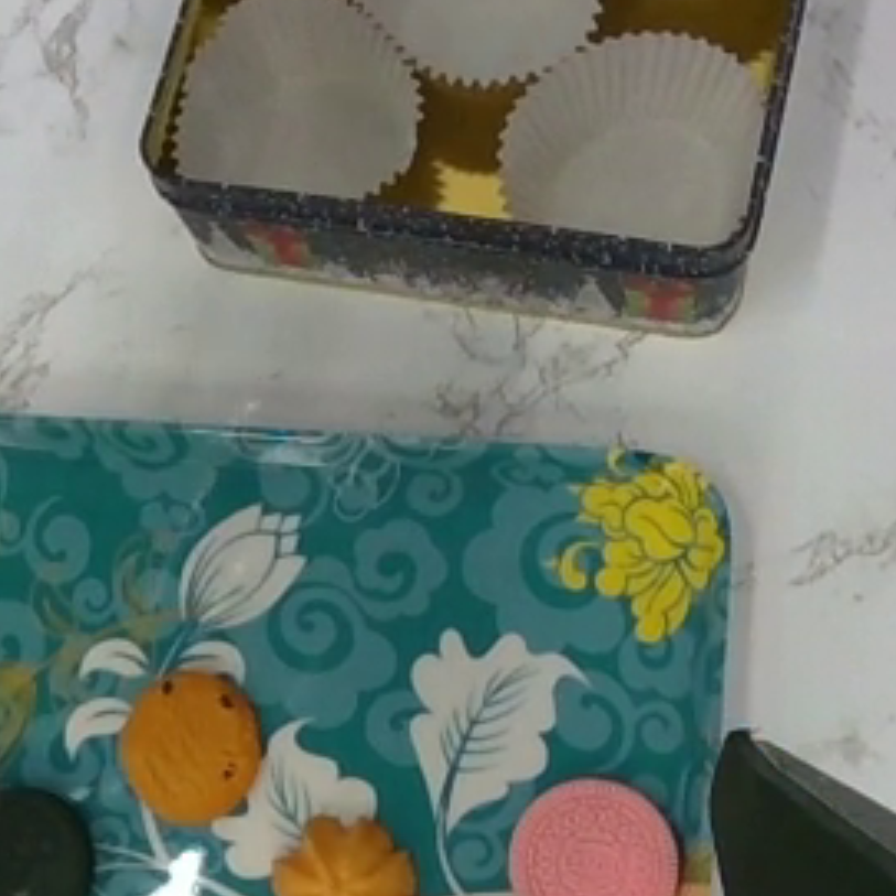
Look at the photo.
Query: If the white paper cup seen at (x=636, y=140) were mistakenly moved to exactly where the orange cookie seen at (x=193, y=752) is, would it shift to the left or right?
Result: left
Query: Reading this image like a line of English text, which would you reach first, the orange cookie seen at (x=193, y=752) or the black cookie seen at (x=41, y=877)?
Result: the black cookie
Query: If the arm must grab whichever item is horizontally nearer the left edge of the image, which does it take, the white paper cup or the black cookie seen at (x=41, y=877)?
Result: the black cookie
